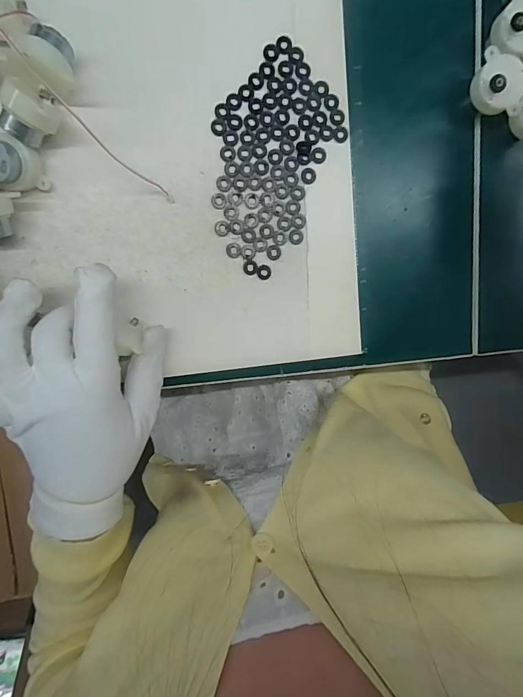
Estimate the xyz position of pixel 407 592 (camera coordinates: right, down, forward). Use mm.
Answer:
(68, 114, 178)

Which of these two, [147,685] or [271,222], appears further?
[271,222]

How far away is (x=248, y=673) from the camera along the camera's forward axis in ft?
0.598

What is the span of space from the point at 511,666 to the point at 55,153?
0.356 metres

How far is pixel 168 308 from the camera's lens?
269 mm

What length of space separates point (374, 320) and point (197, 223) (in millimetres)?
149

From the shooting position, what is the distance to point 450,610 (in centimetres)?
16.8

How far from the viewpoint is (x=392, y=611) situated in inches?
6.91

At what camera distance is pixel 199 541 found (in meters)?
0.243

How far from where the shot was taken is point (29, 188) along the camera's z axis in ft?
0.814

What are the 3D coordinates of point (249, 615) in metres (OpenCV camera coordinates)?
(-0.006, 0.141, 0.202)

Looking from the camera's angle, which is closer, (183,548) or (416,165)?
(183,548)

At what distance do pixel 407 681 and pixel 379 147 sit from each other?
30.5cm

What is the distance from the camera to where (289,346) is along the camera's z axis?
29.0cm

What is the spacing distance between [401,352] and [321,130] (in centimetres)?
17.1

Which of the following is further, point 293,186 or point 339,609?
point 293,186

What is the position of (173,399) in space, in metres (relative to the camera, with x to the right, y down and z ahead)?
(-0.099, 0.058, 0.428)

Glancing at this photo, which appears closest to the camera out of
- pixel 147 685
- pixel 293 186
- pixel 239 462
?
pixel 147 685

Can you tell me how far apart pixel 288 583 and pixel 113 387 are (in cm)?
15.1

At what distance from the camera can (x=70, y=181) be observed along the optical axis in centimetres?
25.3

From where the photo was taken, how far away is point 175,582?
8.92 inches

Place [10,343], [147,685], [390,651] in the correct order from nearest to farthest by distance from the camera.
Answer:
1. [390,651]
2. [147,685]
3. [10,343]

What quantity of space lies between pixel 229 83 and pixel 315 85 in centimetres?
5.8
